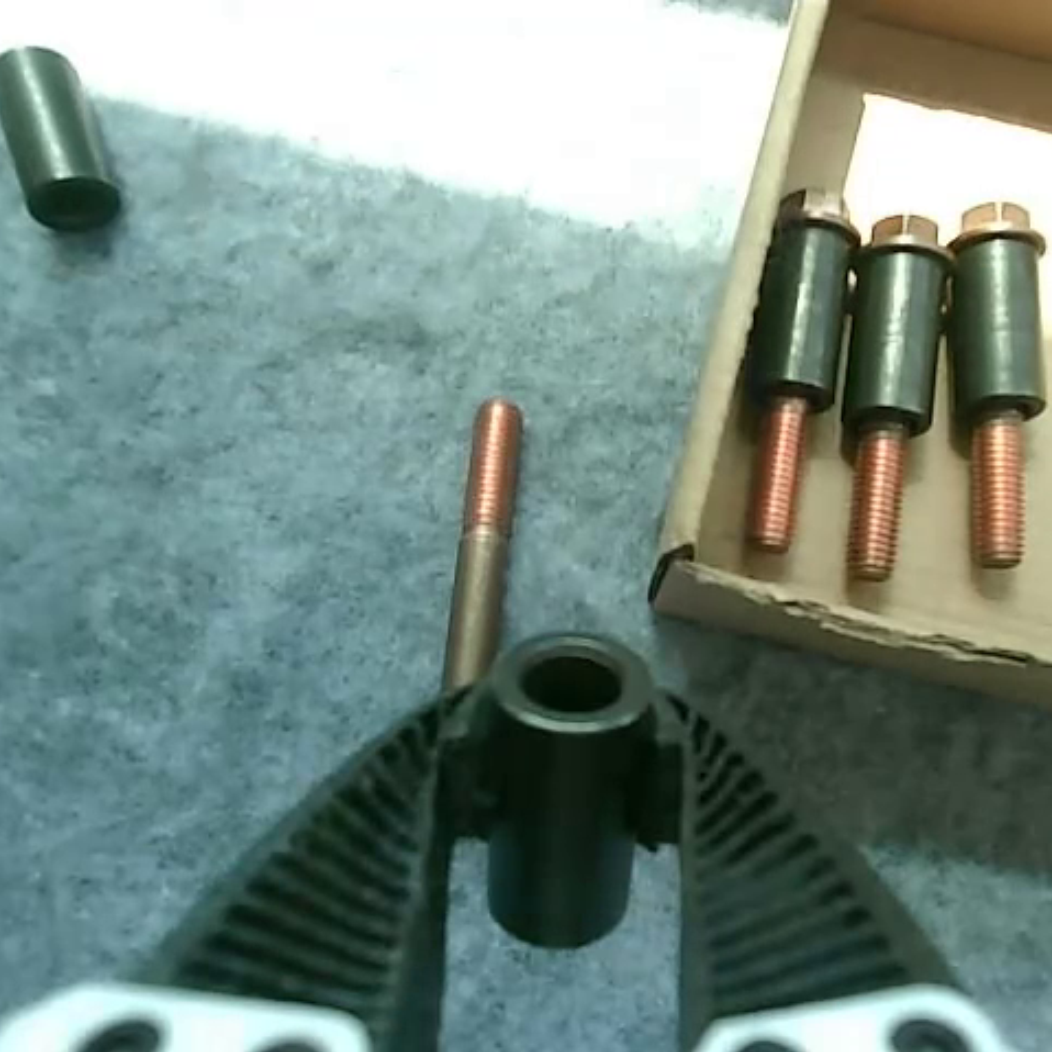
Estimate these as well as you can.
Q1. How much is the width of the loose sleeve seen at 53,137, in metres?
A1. 0.019 metres

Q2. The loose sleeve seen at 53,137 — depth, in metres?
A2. 0.199 metres

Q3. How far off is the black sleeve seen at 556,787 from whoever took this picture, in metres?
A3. 0.112 metres

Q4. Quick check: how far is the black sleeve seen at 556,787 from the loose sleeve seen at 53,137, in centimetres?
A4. 17.5 centimetres

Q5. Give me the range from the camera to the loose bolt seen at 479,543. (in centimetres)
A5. 19.1 centimetres

